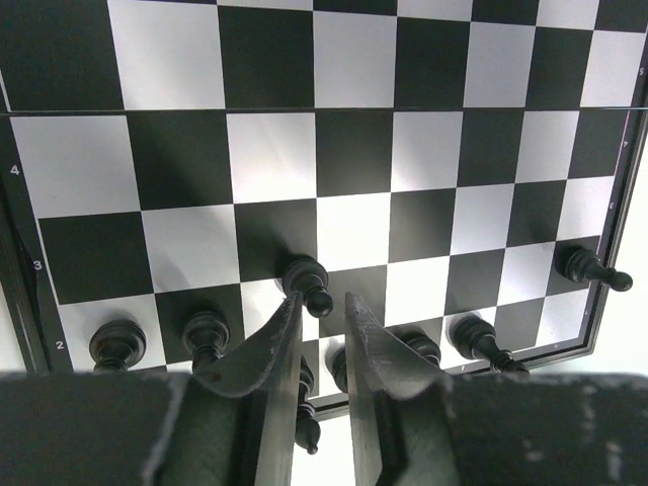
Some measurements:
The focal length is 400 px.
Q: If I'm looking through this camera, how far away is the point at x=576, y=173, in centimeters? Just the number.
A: 21.4
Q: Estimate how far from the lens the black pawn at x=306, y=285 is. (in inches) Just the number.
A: 6.7
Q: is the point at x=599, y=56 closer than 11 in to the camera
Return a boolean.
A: true
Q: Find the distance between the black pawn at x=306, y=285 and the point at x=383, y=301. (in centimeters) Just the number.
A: 4.9
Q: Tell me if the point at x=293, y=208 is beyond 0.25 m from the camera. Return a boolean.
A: false
